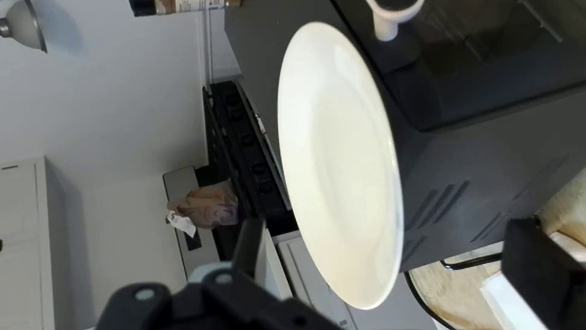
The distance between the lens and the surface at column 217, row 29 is 72.5 in.
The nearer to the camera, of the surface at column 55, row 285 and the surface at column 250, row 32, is the surface at column 250, row 32.
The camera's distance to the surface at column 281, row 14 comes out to 13.0 in.
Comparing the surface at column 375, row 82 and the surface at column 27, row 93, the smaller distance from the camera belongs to the surface at column 375, row 82.
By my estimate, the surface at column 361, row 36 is 9.2 in from the camera.
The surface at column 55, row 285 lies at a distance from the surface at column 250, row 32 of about 64.3 in.
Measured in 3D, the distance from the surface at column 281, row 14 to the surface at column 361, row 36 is 4.5 in.
